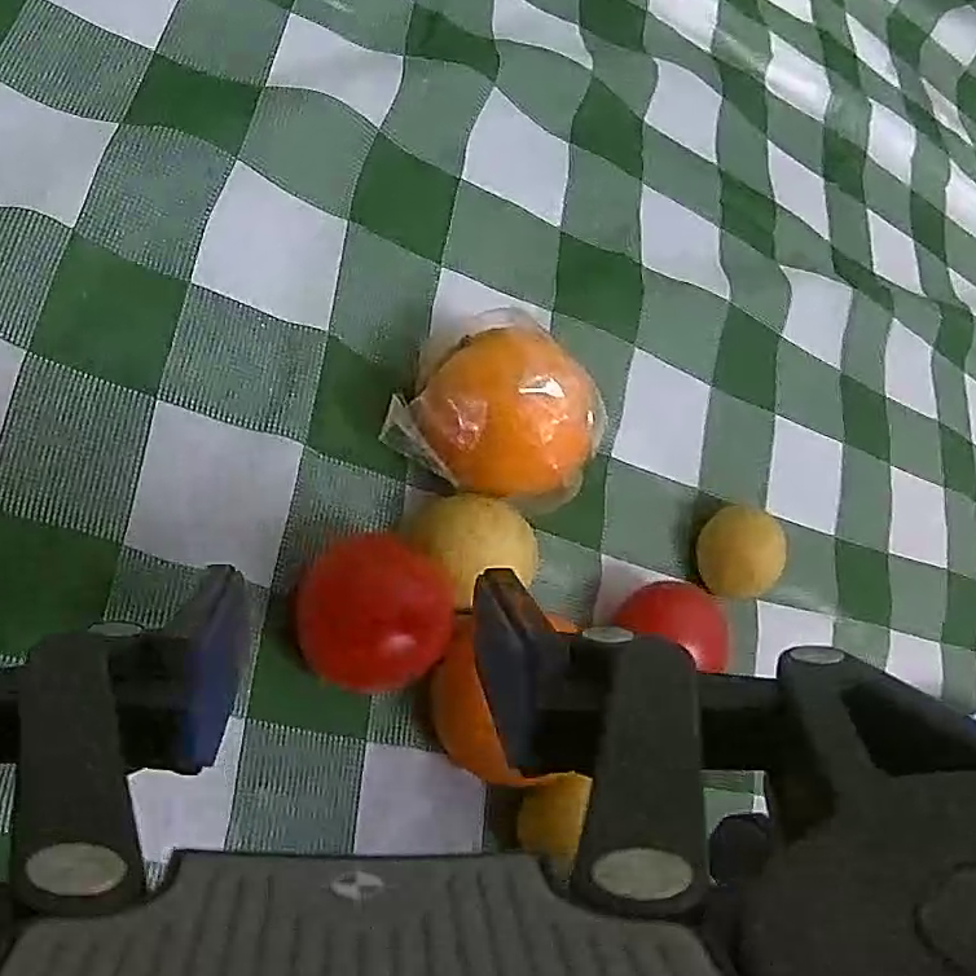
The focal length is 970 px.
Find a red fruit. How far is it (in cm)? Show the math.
Position in the image: (372, 614)
Edges: (375, 533), (375, 690)
Size in pixels = 690 - 533 = 157 px
Physical size ≈ 3.1 cm
Depth = focal length · physical size / size in pixels = 970 · 3.1 / 157 = 19.2 cm
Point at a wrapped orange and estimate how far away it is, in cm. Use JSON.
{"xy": [506, 425], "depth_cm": 20.1}
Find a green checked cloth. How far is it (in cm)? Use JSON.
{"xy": [82, 167], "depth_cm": 20.0}
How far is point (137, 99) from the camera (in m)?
0.213
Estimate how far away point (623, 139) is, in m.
0.291
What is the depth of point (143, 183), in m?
0.206
